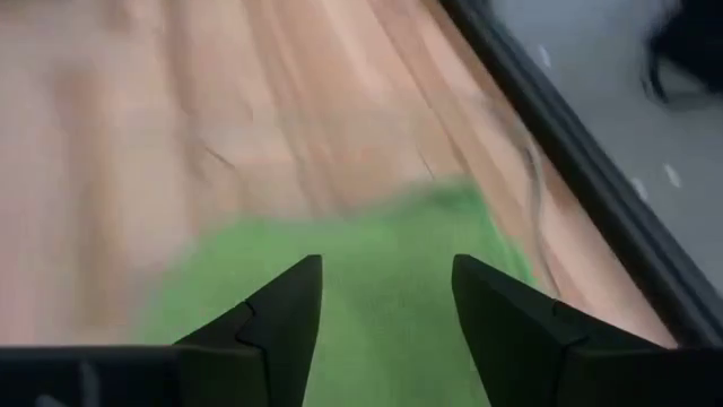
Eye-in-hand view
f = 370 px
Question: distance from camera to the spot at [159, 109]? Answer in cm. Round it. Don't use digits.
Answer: Twenty-seven centimetres

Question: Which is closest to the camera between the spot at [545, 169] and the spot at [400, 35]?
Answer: The spot at [545, 169]

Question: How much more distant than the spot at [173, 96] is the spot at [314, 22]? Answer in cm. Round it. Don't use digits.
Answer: Six centimetres

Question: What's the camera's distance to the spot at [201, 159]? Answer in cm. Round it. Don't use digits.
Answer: Twenty-five centimetres

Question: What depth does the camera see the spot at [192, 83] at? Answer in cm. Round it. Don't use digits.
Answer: Twenty-eight centimetres

